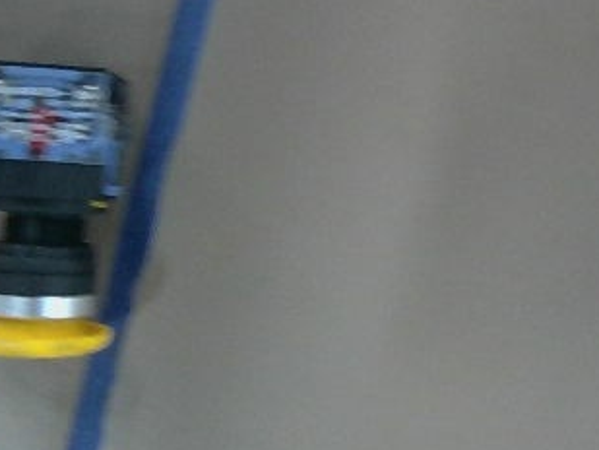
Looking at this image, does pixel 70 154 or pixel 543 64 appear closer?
pixel 70 154

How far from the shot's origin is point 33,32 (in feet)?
0.846

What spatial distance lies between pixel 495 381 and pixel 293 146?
0.093 meters

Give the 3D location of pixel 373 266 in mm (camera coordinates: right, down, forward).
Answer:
(22, 12, 265)

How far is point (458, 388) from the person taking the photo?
26.9 centimetres

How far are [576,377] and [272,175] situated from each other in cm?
11.0

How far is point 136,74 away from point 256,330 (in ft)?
0.269

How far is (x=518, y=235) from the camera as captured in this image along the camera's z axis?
263 millimetres

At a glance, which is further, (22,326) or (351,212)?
(351,212)

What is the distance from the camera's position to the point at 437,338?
268mm

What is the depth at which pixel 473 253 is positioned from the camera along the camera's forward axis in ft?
0.867

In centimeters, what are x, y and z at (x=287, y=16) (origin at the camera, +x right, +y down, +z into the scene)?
(-0.3, -5.9, 25.6)

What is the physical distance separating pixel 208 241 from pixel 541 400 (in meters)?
0.111

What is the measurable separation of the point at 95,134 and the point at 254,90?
4.8 centimetres

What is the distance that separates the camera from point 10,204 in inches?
9.29

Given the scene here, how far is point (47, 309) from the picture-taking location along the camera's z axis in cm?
23.7

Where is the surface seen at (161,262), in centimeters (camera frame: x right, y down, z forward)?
(-4.0, 1.1, 26.6)

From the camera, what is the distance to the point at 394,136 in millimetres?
260

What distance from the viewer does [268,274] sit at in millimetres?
265

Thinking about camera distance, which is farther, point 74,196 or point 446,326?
point 446,326

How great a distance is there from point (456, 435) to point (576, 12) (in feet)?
0.427
